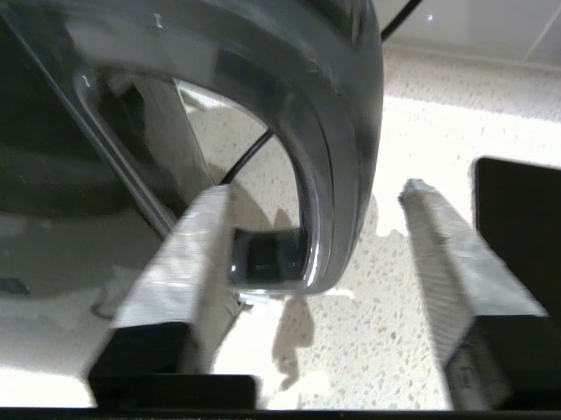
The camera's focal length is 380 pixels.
how far is it pixel 519,259 to pixel 473,71
Use cm.
Answer:
Somewhere around 15.9 cm.
If I'm looking through this camera, how far away is pixel 414,302 (cm)?
Answer:
26.2 cm or so.
What distance separates pixel 473,71 from the camera (cm)?
Answer:
The camera is 31.7 cm from pixel 473,71.
